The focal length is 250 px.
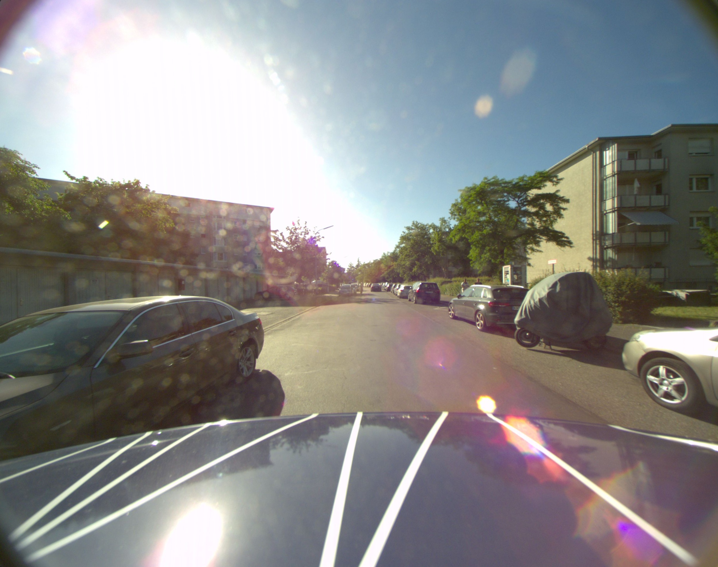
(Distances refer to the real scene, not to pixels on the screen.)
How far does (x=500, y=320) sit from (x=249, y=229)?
48.2m

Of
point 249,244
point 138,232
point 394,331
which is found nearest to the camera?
point 394,331

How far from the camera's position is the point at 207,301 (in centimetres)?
1842

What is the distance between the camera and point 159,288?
14403 millimetres

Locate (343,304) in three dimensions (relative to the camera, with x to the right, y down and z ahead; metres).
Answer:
(-1.31, 1.43, 20.07)

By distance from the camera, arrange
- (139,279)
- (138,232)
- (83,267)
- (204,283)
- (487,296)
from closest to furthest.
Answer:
(487,296) → (83,267) → (139,279) → (204,283) → (138,232)

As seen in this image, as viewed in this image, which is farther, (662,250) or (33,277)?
(662,250)

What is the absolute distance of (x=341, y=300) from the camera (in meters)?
25.0

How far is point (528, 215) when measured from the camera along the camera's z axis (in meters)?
19.7

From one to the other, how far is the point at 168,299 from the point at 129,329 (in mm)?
15552

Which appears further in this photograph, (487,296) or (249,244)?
(249,244)

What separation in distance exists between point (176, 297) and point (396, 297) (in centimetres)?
1952

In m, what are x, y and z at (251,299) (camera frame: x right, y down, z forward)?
(-11.02, 1.34, 25.64)

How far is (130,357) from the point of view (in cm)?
364

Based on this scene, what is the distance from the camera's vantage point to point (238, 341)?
13.2 feet

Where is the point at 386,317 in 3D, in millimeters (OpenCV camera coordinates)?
(1230, 1467, 11703)

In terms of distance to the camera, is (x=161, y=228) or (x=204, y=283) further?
(x=161, y=228)

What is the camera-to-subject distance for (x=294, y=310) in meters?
16.4

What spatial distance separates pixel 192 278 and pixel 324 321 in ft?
37.8

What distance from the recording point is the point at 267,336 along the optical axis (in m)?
8.42

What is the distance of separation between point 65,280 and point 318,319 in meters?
9.97

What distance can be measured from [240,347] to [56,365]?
194 centimetres

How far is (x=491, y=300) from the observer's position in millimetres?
7370
